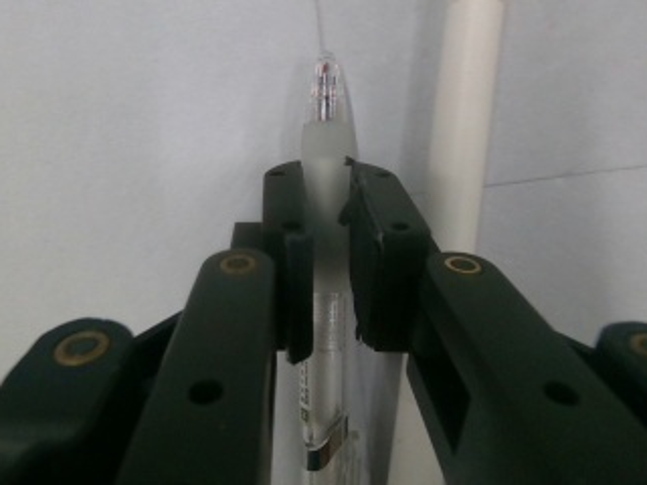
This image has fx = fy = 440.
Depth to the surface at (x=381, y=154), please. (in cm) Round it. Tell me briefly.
The surface at (x=381, y=154) sits 11 cm from the camera.
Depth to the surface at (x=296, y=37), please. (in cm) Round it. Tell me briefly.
The surface at (x=296, y=37) sits 11 cm from the camera.
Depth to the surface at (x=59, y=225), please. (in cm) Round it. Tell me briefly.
The surface at (x=59, y=225) sits 11 cm from the camera.
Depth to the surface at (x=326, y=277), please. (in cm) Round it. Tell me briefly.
The surface at (x=326, y=277) sits 10 cm from the camera.
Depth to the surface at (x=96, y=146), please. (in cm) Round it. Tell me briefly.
The surface at (x=96, y=146) sits 11 cm from the camera.
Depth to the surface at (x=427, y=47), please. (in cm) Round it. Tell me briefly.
The surface at (x=427, y=47) sits 11 cm from the camera.
